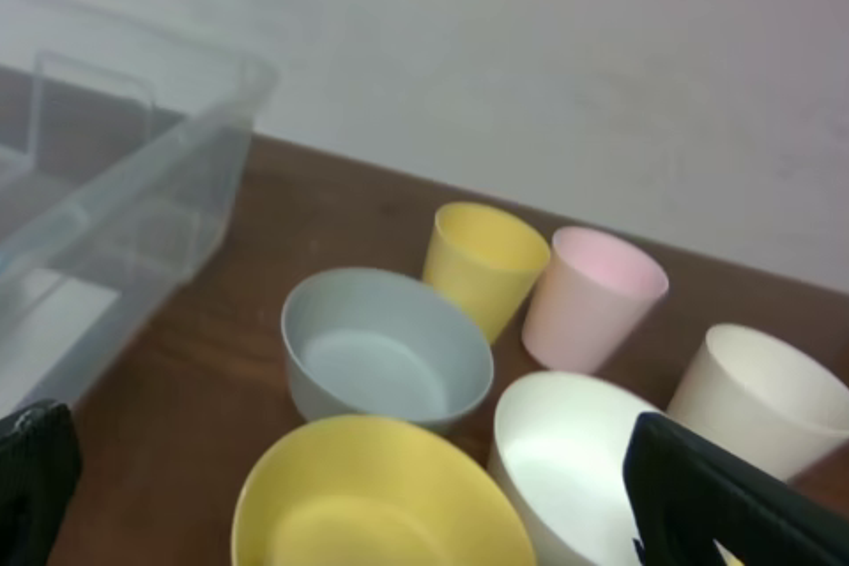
the yellow cup at pixel 499,275 breadth: 7 centimetres.
far object the yellow bowl at pixel 367,494 vs the pink cup at pixel 602,285: The pink cup.
